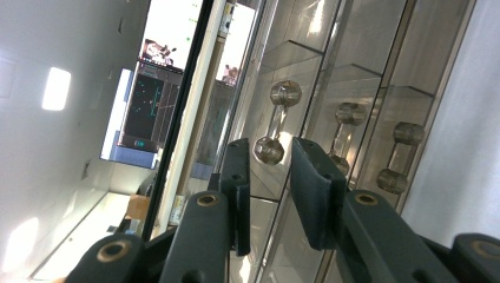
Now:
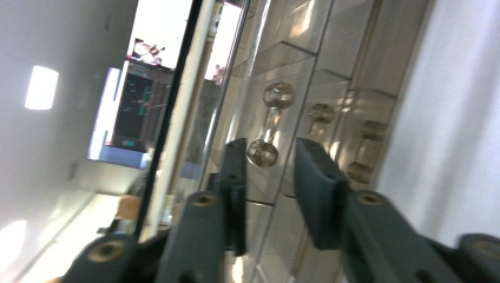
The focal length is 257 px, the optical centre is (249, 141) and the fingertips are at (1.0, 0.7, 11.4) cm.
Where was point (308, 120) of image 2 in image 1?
[334, 122]
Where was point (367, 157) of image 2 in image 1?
[401, 164]
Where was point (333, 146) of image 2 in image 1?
[361, 151]
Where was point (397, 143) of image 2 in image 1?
[437, 148]
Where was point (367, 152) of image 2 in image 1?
[400, 158]
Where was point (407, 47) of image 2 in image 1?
[448, 39]
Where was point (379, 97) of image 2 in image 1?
[414, 95]
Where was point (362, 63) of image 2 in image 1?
[397, 56]
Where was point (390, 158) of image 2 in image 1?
[428, 165]
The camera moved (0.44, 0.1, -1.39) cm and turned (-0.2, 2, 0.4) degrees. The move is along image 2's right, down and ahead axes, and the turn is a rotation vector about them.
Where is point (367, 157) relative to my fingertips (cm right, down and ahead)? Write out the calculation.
Match in image 1: (401, 164)
Lens distortion: small
Without the rotation = (401, 164) rotated by (0.2, -2, -0.4) degrees = (389, 162)
Parallax in x = 389 − 367 = 22 px
Pixels from centre = 389 − 249 = 140 px
Depth = (focal length × move right − pixels from centre × move ahead) / parallax = (257 × 0.44 − 140 × (-1.39)) / 22 = (113.08 − (-194.6)) / 22 = 307.68 / 22 = 14.0 cm
Right of the camera = (x − centre x) × depth / focal length = (367 − 249) × 14.0 / 257 = 6.4 cm
Down from the camera = (y − centre y) × depth / focal length = (157 − 141) × 14.0 / 257 = 0.9 cm
Offset = (right, down, depth) − fingertips = (6.4, 0.9, 14.0) − (1.0, 0.7, 11.4) = (5.4, 0.2, 2.6) cm
Would the fingertips close on that exact spot? no
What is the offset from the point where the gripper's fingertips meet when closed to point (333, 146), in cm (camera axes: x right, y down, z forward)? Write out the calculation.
Match in image 1: (361, 151)
Lens distortion: small
Without the rotation = (361, 151) rotated by (0.2, -2, -0.4) degrees = (351, 149)
Parallax in x = 351 − 333 = 18 px
Pixels from centre = 351 − 249 = 102 px
Depth = (focal length × move right − pixels from centre × move ahead) / parallax = (257 × 0.44 − 102 × (-1.39)) / 18 = (113.08 − (-141.78)) / 18 = 254.86 / 18 = 14.2 cm
Right of the camera = (x − centre x) × depth / focal length = (333 − 249) × 14.2 / 257 = 4.6 cm
Down from the camera = (y − centre y) × depth / focal length = (146 − 141) × 14.2 / 257 = 0.3 cm
Offset = (right, down, depth) − fingertips = (4.6, 0.3, 14.2) − (1.0, 0.7, 11.4) = (3.6, -0.4, 2.8) cm
Would the fingertips close on that exact spot? no
